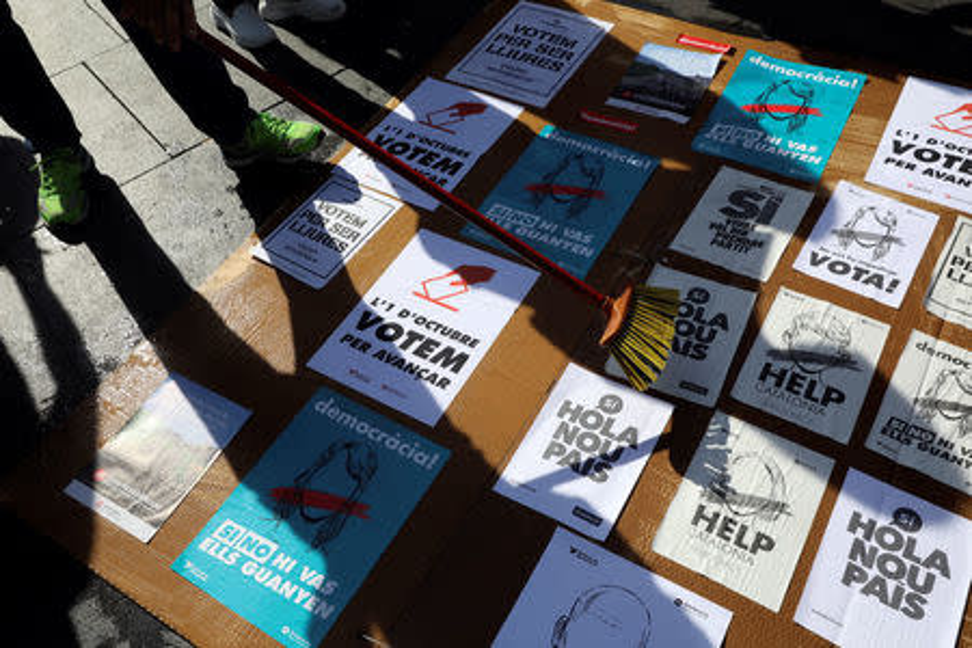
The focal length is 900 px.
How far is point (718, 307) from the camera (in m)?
1.80
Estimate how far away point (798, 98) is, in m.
2.11
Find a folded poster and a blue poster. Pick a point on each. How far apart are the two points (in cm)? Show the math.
Folded poster: pixel (158, 456), depth ≈ 178.0 cm
Blue poster: pixel (567, 197), depth ≈ 202.1 cm
Gap across the image ≈ 98.8 cm
Depth gap = 202.1 − 178.0 = 24.1 cm
Distance = √(gap across the image² + depth gap²) = √(98.8² + 24.1²) = 101.7 cm
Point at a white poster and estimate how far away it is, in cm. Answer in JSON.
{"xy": [424, 325], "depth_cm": 187.9}
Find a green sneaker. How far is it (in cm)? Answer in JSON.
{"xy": [275, 141], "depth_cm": 213.7}
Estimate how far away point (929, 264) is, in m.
1.82
